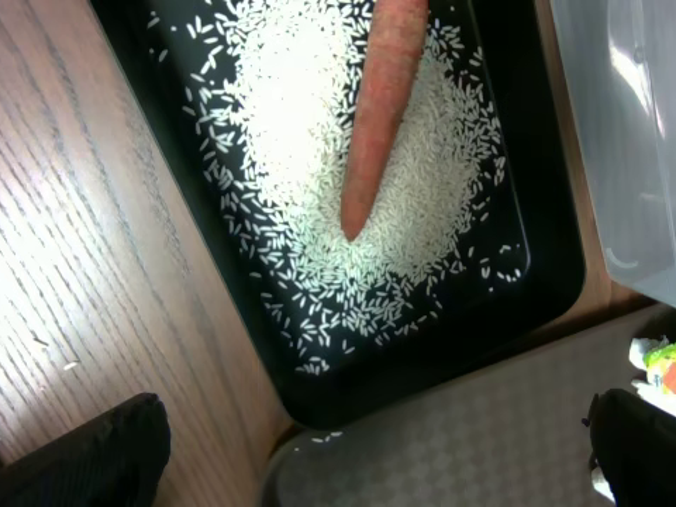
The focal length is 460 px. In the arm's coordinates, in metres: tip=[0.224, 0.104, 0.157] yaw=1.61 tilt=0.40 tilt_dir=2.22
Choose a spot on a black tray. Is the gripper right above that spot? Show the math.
Black tray: pixel (487, 318)
Where the gripper would land: (275, 248)
Offset right in the picture ≈ 0.130 m
Offset up in the picture ≈ -0.052 m
Picture right, in the arm's axes = (cos(yaw), sin(yaw)) = (cos(1.61), sin(1.61)) = (-0.039, 0.999)
Picture up, in the arm's axes = (-sin(yaw), cos(yaw)) = (-0.999, -0.039)
Move = offset right × picture right + offset up × picture up = 0.130 × (-0.039, 0.999) + (-0.052) × (-0.999, -0.039) = (0.047, 0.132) m
Target = tip + move = (0.224, 0.104) + (0.047, 0.132) = (0.271, 0.236) m
Distance to move = √(0.047² + 0.132²) = 0.140 m
Lined up (within 0.02 m)? 0.140 ≥ 0.02, so no
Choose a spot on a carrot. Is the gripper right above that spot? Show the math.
Carrot: pixel (396, 40)
Where the gripper would land: (275, 248)
Offset right in the picture ≈ 0.056 m
Offset up in the picture ≈ 0.104 m
Picture right, in the arm's axes = (cos(yaw), sin(yaw)) = (cos(1.61), sin(1.61)) = (-0.039, 0.999)
Picture up, in the arm's axes = (-sin(yaw), cos(yaw)) = (-0.999, -0.039)
Move = offset right × picture right + offset up × picture up = 0.056 × (-0.039, 0.999) + 0.104 × (-0.999, -0.039) = (-0.106, 0.052) m
Target = tip + move = (0.224, 0.104) + (-0.106, 0.052) = (0.118, 0.156) m
Distance to move = √((-0.106)² + 0.052²) = 0.118 m
Lined up (within 0.02 m)? 0.118 ≥ 0.02, so no
